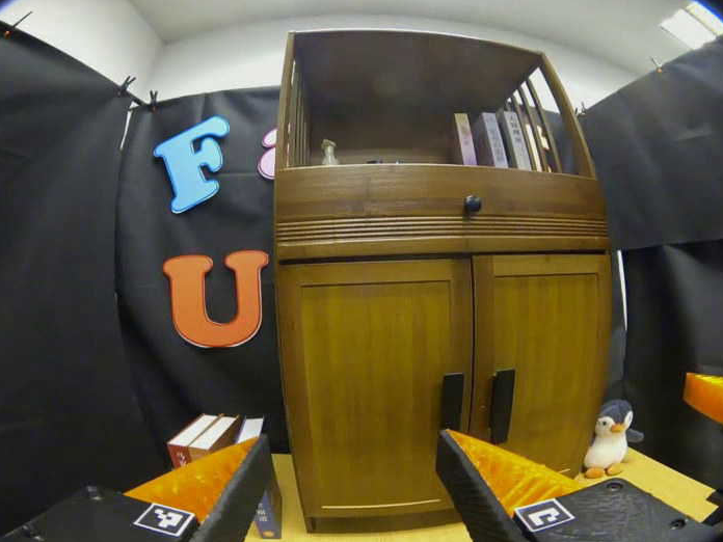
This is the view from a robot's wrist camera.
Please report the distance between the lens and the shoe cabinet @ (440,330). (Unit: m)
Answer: The shoe cabinet @ (440,330) sits about 0.433 m away.
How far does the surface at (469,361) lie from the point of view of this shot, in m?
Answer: Roughly 0.431 m from the viewpoint.
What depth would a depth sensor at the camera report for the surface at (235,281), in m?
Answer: It's about 0.867 m away.
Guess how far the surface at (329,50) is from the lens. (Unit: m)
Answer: 0.543 m, roughly.
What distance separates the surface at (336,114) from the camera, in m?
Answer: Roughly 0.795 m from the viewpoint.
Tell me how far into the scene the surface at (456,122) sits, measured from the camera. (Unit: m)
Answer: Roughly 0.673 m from the viewpoint.
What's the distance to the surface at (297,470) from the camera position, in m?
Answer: Looks like 0.417 m.
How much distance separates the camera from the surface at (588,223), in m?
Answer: It's roughly 0.449 m from the lens.
